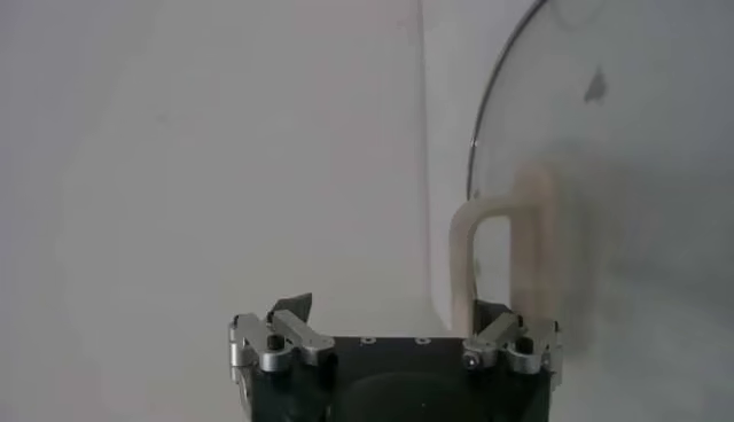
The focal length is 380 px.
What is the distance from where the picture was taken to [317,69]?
41.0 centimetres

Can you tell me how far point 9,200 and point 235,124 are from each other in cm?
24.9

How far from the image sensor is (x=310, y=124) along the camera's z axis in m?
0.42

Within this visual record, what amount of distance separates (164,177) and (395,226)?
0.27 m

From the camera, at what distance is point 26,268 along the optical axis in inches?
16.36

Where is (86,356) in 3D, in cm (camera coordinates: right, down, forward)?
(-34.2, 17.3, 45.1)

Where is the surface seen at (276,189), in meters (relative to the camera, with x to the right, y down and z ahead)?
(-0.107, -0.026, 0.437)

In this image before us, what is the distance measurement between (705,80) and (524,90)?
102mm

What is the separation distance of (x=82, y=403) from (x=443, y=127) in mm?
544

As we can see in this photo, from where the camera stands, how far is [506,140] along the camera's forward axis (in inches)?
9.45

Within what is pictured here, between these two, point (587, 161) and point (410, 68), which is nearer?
point (587, 161)

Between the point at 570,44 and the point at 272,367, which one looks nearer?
the point at 272,367

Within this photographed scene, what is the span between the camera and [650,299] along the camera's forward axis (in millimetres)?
144

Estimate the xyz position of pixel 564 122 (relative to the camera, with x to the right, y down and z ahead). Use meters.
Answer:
(0.094, -0.043, 0.181)

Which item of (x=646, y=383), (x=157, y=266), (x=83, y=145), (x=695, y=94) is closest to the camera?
(x=695, y=94)

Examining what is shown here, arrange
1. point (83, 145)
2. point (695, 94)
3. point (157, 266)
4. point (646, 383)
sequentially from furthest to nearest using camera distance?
point (157, 266)
point (83, 145)
point (646, 383)
point (695, 94)

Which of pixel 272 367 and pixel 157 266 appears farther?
pixel 157 266

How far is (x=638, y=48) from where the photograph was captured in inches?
5.35

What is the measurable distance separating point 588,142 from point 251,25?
353 mm

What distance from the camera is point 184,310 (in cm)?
45.6

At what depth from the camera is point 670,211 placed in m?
0.13

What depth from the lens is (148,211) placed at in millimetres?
421

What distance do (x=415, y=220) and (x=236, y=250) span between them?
21.9 cm
